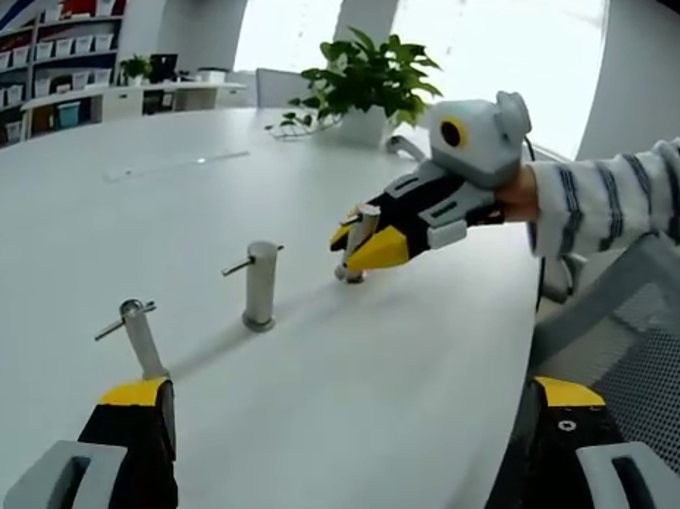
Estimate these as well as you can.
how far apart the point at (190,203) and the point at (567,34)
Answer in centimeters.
265 centimeters
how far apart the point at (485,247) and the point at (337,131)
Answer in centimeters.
68 centimeters
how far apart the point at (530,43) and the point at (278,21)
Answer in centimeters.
290 centimeters
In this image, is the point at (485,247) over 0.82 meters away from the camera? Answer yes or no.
No
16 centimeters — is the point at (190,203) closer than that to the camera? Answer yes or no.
No
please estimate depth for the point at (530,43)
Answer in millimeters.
Roughly 1603 millimeters.
